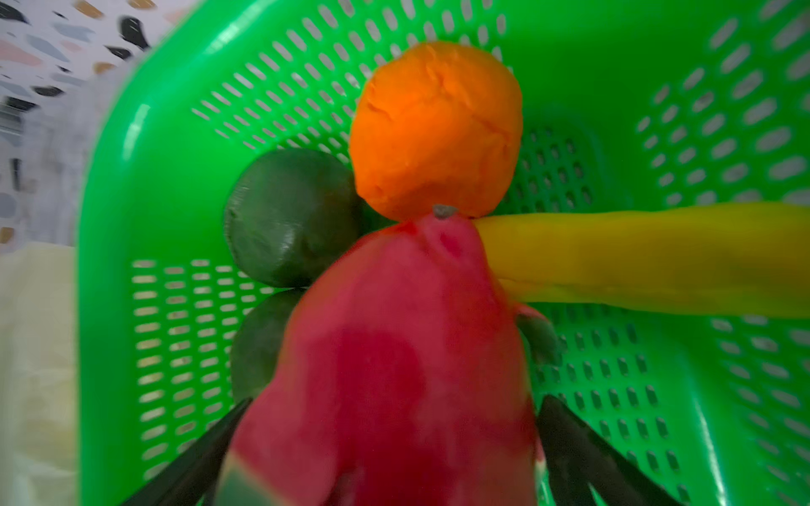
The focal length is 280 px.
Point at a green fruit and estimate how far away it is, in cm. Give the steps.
Location: (293, 215)
Edge pixels: (238, 267), (341, 164)
Apparent span = sqrt((341 - 238)^2 + (267 - 164)^2) = 146 px
Actual span ≈ 7.1 cm
Depth = focal length * actual span / apparent span = 280 * 7.1 / 146 = 13.6 cm
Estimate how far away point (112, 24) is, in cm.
30.7
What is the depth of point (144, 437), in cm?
12.6
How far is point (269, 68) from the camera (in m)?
0.116
